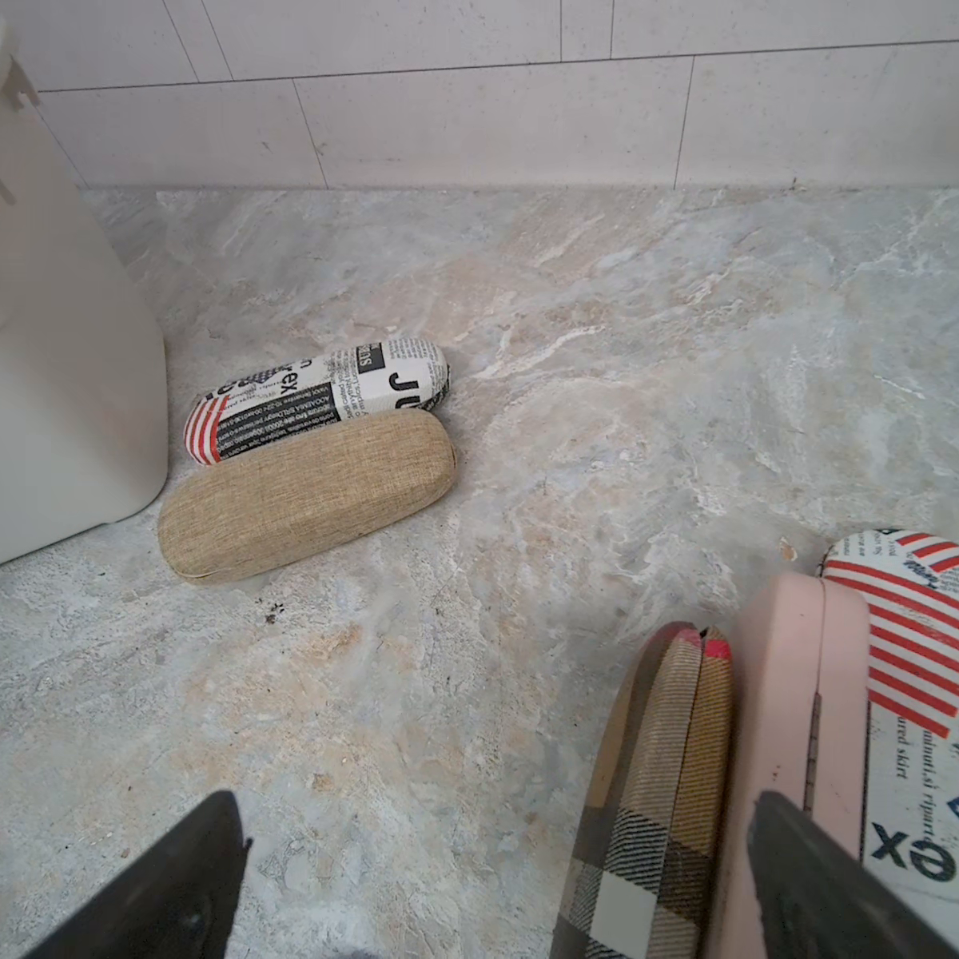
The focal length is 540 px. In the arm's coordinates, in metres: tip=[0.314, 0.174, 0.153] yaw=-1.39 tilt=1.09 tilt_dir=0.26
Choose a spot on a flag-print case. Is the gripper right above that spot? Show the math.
Flag-print case: pixel (932, 664)
Where the gripper would land: (544, 877)
Error right in the picture: about 0.148 m
Error up in the picture: about 0.059 m
Picture right, in the arm's axes = (cos(yaw), sin(yaw)) = (cos(-1.39), sin(-1.39)) = (0.180, -0.984)
Picture up, in the arm's axes = (-sin(yaw), cos(yaw)) = (0.984, 0.180)
Move = error right * picture right + error up * picture up = 0.148 * (0.180, -0.984) + 0.059 * (0.984, 0.180) = (0.085, -0.135) m
New position = tip + move = (0.314, 0.174) + (0.085, -0.135) = (0.399, 0.039) m
Distance to move = sqrt(0.085^2 + (-0.135)^2) = 0.160 m
Lined up (within 0.02 m)? 0.160 >= 0.02, so no
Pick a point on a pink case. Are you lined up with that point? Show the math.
Pink case: pixel (781, 706)
Where the gripper would land: (544, 877)
Error right in the picture: about 0.080 m
Error up in the picture: about 0.037 m
Picture right, in the arm's axes = (cos(yaw), sin(yaw)) = (cos(-1.39), sin(-1.39)) = (0.180, -0.984)
Picture up, in the arm's axes = (-sin(yaw), cos(yaw)) = (0.984, 0.180)
Move = error right * picture right + error up * picture up = 0.080 * (0.180, -0.984) + 0.037 * (0.984, 0.180) = (0.051, -0.072) m
New position = tip + move = (0.314, 0.174) + (0.051, -0.072) = (0.365, 0.102) m
Distance to move = sqrt(0.051^2 + (-0.072)^2) = 0.088 m
Lined up (within 0.02 m)? 0.088 >= 0.02, so no
